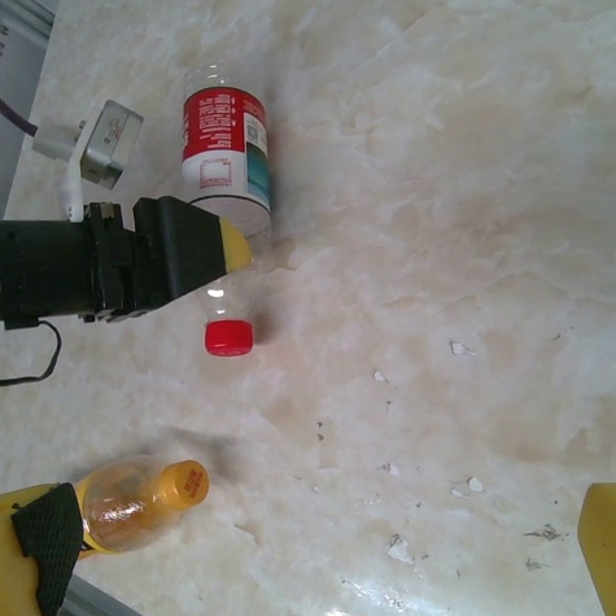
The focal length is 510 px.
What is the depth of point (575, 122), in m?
0.274
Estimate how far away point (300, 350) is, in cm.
34.7
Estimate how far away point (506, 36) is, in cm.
30.9
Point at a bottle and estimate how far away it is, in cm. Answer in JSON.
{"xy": [135, 498], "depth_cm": 34.3}
